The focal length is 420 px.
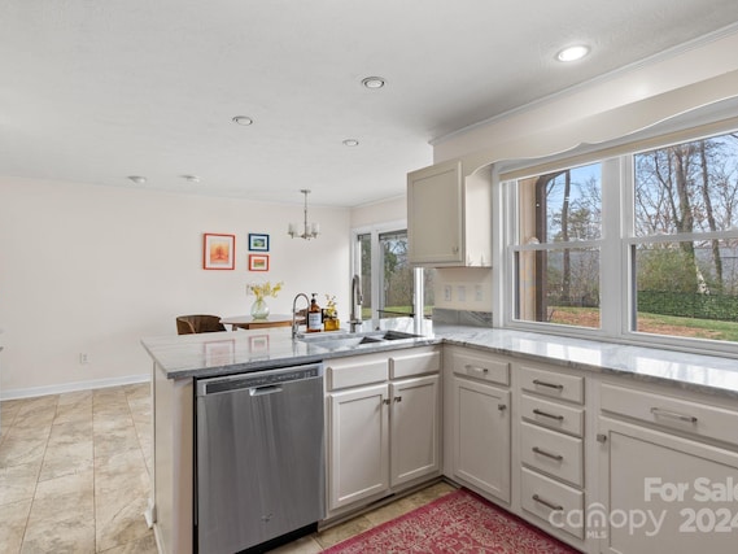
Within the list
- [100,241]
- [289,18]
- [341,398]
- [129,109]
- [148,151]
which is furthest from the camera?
[100,241]

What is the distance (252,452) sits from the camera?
1.82 metres

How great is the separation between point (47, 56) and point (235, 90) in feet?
2.94

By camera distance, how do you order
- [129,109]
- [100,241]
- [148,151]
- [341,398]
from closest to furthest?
[341,398] → [129,109] → [148,151] → [100,241]

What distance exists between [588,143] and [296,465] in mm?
2237

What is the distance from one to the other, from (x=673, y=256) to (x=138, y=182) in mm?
4934

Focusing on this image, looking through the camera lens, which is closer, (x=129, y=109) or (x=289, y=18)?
(x=289, y=18)

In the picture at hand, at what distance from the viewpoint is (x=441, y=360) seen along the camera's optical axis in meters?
2.54

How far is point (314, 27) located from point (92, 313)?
438cm

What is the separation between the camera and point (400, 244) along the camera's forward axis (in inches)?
233

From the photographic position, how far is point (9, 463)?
283cm

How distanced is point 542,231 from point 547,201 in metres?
0.21

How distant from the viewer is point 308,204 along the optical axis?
624 cm

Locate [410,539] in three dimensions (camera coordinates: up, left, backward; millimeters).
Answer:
(-1289, -203, -2046)

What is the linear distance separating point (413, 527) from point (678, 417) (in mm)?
1333

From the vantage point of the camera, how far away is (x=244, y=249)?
575 cm

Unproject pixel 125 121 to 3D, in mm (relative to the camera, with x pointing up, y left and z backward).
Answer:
(1085, 1701, -2870)

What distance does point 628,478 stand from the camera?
67.5 inches

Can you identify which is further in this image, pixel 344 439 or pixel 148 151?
pixel 148 151

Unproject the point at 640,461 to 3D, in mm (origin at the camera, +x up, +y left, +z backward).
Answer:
(-737, -1084, -1678)

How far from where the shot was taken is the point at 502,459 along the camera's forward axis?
2.21 metres

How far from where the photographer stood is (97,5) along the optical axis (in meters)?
1.66
